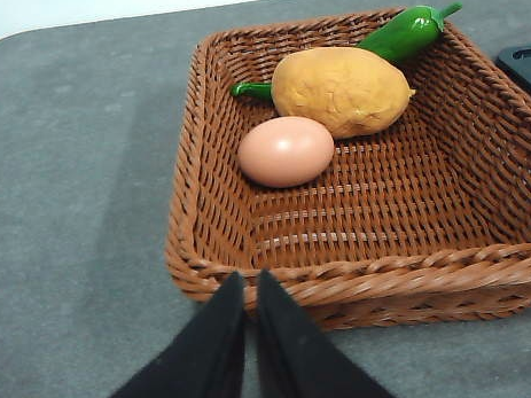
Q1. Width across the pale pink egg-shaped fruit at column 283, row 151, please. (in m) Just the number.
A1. 0.042

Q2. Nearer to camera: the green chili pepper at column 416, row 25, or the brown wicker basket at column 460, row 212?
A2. brown wicker basket

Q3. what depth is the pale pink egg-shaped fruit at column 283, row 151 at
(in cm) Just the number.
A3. 30.7

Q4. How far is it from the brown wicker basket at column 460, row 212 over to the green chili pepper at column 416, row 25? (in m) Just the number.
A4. 0.150

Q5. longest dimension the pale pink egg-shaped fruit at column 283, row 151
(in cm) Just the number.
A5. 5.8

